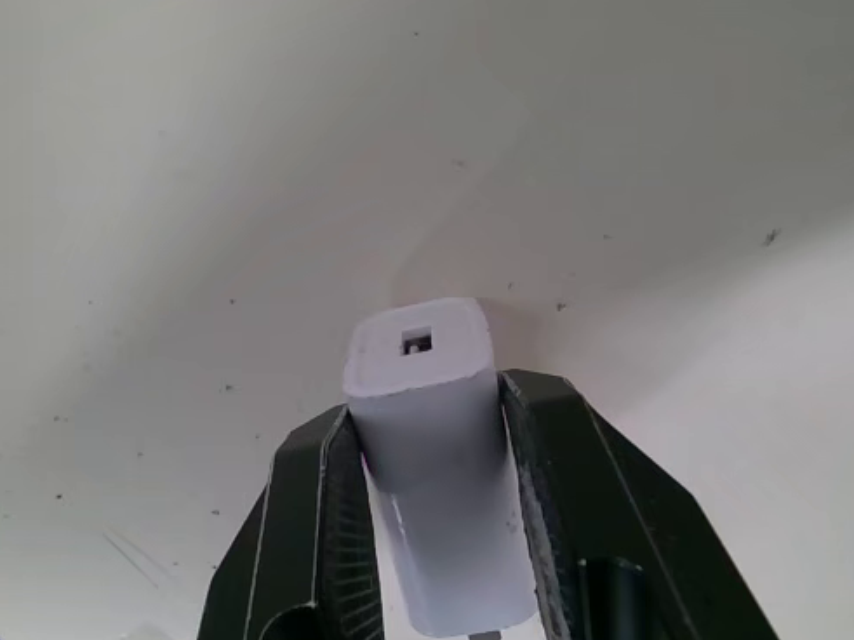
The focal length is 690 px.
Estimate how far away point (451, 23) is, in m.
0.094
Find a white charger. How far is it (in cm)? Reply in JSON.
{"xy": [421, 373], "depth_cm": 9.1}
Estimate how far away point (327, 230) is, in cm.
11.3
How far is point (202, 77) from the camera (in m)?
0.107
